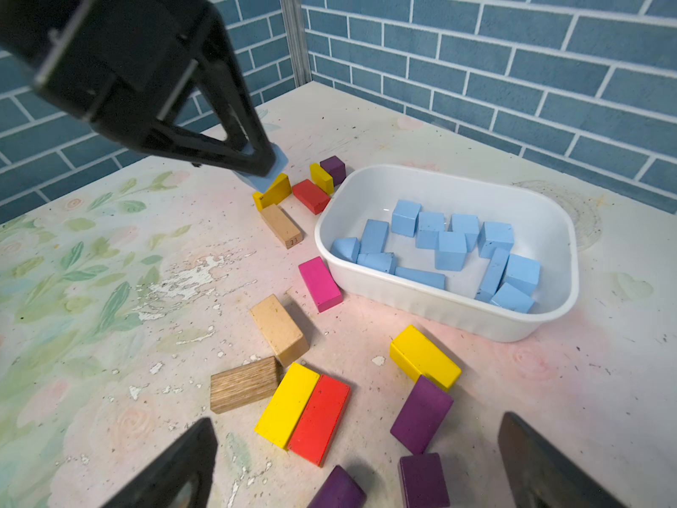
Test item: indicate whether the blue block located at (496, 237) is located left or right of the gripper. right
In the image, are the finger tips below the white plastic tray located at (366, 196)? yes
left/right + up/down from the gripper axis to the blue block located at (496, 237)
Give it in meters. right by 0.166 and down by 0.033
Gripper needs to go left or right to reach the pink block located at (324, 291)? left
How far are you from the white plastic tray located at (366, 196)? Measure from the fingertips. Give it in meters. 0.327
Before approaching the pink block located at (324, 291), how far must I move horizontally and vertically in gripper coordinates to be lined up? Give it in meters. left by 0.030 and down by 0.079
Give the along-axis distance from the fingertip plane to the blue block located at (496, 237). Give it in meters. 0.245
